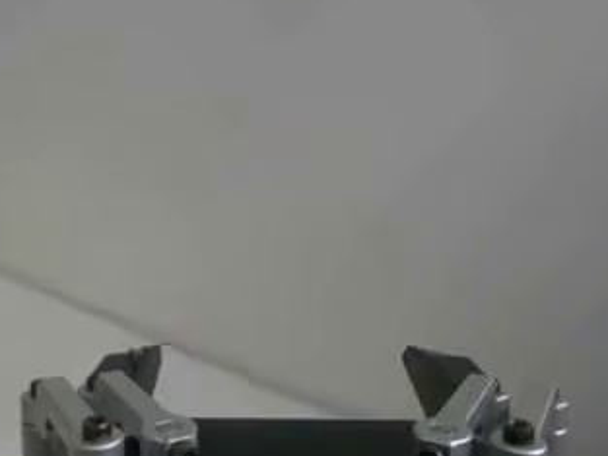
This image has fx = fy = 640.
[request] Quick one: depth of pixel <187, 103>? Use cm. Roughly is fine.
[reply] 56
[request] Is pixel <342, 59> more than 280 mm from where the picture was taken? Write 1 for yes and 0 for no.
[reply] 1
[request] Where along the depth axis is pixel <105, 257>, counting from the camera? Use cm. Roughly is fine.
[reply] 62
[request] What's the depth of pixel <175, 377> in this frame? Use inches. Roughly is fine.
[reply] 21
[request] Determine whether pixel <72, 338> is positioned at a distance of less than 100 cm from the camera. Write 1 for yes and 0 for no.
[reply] 1
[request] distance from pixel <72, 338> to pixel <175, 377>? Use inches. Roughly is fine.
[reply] 4
